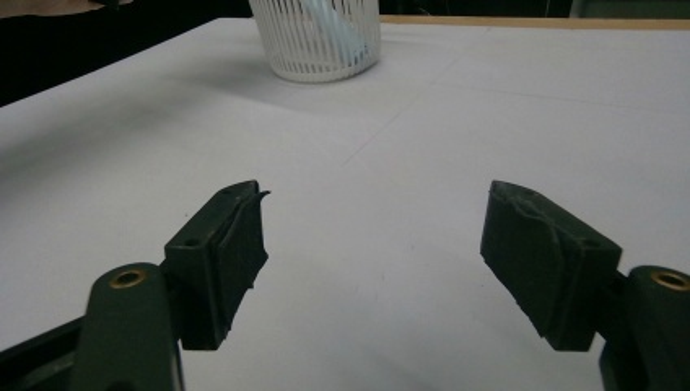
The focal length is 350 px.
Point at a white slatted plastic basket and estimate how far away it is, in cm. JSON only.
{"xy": [319, 33], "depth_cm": 31.2}
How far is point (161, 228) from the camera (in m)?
0.22
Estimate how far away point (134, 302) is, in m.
0.06
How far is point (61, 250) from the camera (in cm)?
22.4
